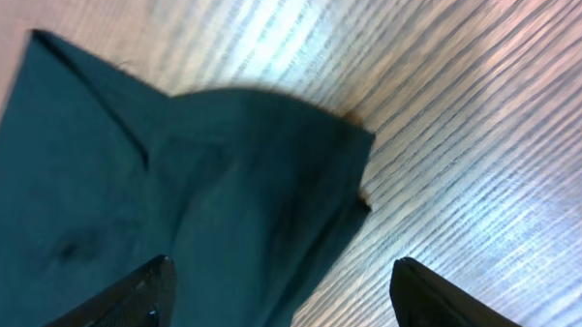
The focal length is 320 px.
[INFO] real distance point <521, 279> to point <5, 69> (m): 0.34
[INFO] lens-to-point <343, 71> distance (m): 0.16
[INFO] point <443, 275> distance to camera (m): 0.19
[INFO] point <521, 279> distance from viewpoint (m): 0.18
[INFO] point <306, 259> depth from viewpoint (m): 0.20
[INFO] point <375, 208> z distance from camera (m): 0.18
